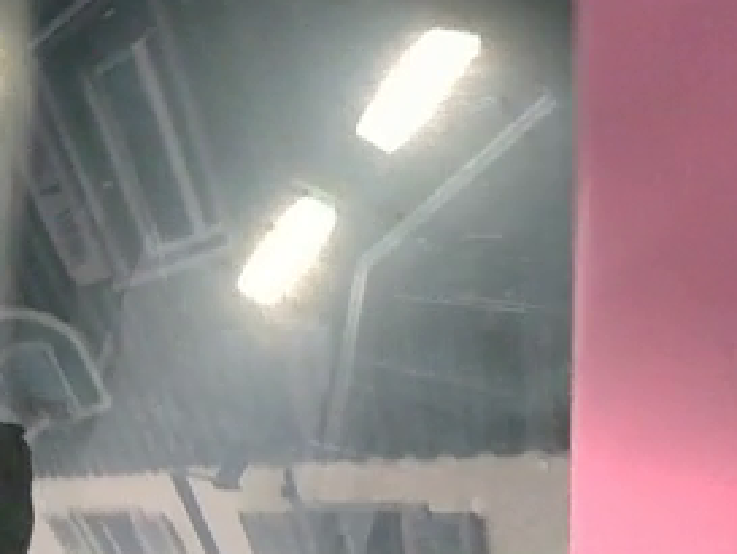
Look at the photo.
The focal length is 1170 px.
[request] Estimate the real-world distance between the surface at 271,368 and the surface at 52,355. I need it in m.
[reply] Around 0.03 meters
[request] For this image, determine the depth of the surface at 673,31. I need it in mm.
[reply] Around 93 millimeters
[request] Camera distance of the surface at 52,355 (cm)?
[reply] Around 16 centimeters
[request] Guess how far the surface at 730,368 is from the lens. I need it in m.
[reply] Around 0.12 meters
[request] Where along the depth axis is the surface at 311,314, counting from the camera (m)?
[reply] Around 0.14 meters
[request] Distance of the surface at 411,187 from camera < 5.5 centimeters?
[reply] No
